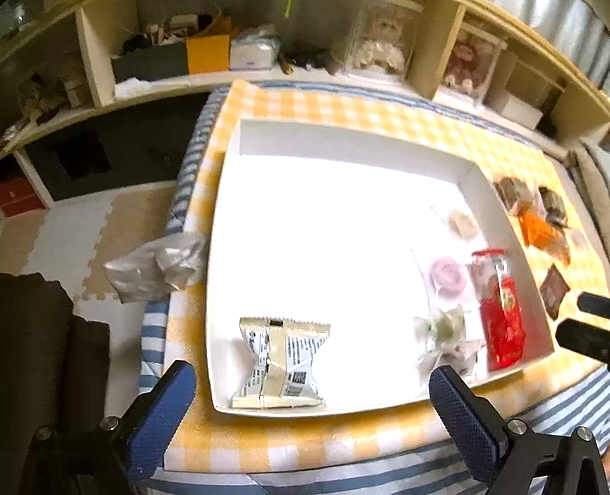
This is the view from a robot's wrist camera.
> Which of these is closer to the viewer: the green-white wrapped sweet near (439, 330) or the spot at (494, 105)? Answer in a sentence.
Depth-wise, of the green-white wrapped sweet near (439, 330) and the spot at (494, 105), the nearer is the green-white wrapped sweet near (439, 330).
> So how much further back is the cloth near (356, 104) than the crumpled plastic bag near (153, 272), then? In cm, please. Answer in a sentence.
With the crumpled plastic bag near (153, 272) set to zero depth, the cloth near (356, 104) sits at 21.3cm.
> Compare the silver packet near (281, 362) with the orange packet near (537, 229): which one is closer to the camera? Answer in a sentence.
Comparing the silver packet near (281, 362) with the orange packet near (537, 229), the nearer to the camera is the silver packet.
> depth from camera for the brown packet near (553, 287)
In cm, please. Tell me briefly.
The brown packet near (553, 287) is at a depth of 29.2cm.
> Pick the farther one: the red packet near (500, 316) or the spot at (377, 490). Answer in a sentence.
As for the red packet near (500, 316) and the spot at (377, 490), the farther away is the red packet near (500, 316).
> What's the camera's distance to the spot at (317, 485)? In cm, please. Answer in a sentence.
The range from the camera to the spot at (317, 485) is 15.0cm.
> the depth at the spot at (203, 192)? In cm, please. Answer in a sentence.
The spot at (203, 192) has a depth from the camera of 26.5cm.
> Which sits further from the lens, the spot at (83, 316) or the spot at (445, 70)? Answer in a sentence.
Measured from the camera, the farther of the spot at (445, 70) and the spot at (83, 316) is the spot at (445, 70).
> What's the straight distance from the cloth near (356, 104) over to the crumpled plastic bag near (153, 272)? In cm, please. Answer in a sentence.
The vector from the cloth near (356, 104) to the crumpled plastic bag near (153, 272) has a length of 40.0cm.
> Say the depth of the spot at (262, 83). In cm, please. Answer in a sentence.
Seen from the camera, the spot at (262, 83) lies at a depth of 43.9cm.
